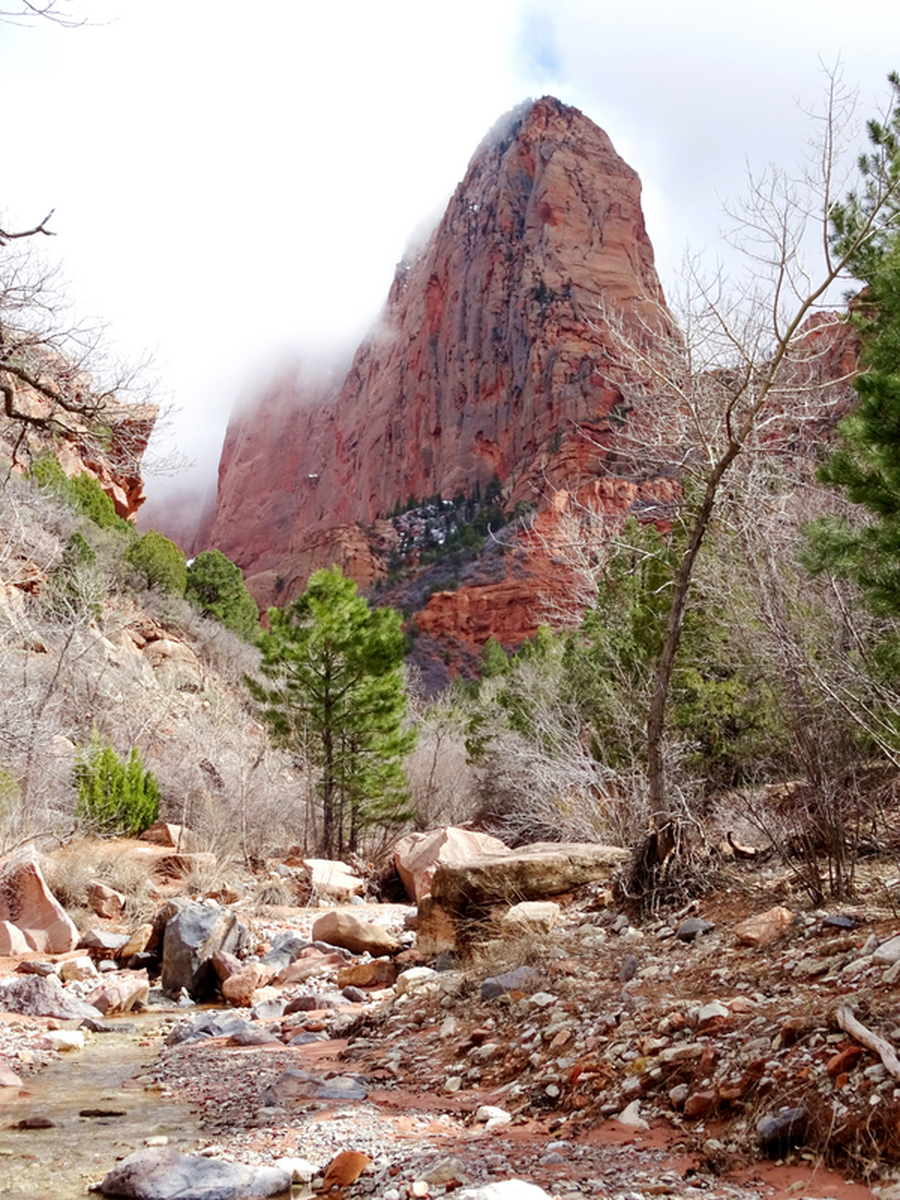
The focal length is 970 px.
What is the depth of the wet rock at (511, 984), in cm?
675.4
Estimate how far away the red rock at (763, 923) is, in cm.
619.1
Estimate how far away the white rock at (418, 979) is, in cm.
799.6
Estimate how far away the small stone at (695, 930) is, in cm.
678.5
